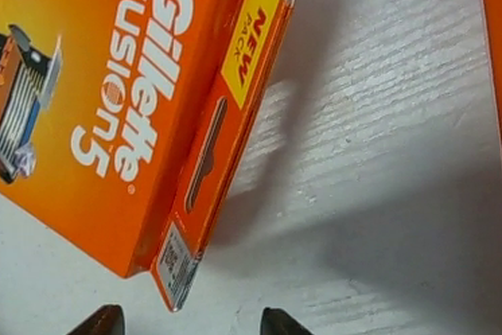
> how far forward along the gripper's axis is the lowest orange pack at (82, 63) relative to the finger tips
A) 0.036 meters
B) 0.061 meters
B
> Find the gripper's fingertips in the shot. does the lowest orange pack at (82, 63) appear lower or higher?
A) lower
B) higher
B
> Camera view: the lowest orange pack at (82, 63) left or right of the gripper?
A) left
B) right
A
